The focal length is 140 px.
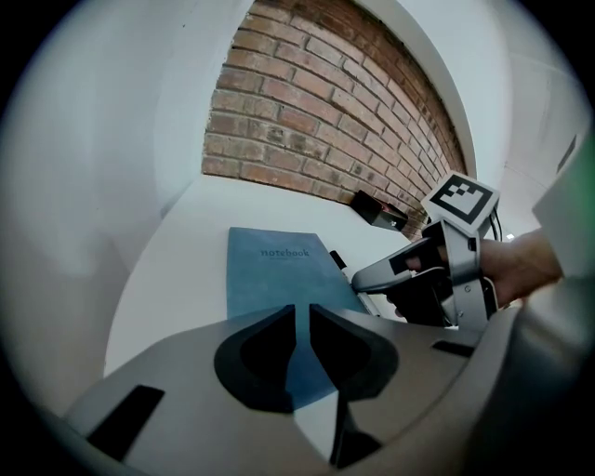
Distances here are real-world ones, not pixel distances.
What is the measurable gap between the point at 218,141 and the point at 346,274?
431mm

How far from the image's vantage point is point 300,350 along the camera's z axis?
11.1 cm

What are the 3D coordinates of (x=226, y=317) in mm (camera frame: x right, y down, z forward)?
(-66, 74, 107)

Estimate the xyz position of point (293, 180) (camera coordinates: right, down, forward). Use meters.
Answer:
(-0.020, -0.179, 0.439)

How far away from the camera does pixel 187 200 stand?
0.717ft

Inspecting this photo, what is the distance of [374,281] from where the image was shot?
143 millimetres

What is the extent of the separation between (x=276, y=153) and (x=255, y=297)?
385 mm

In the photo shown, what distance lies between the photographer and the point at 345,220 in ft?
1.340

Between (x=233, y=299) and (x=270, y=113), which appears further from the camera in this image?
(x=270, y=113)

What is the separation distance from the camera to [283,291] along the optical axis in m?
0.143

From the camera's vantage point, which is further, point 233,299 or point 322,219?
point 322,219

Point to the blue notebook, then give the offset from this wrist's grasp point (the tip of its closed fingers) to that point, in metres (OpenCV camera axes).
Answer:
(274, 278), offset (-0.036, -0.005, 0.043)

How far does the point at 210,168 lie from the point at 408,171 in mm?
832

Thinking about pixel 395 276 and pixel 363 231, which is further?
pixel 363 231

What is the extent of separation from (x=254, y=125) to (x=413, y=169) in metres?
0.744

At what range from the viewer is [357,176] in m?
0.497

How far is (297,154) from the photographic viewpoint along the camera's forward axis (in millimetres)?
389

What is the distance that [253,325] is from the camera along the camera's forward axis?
0.225ft
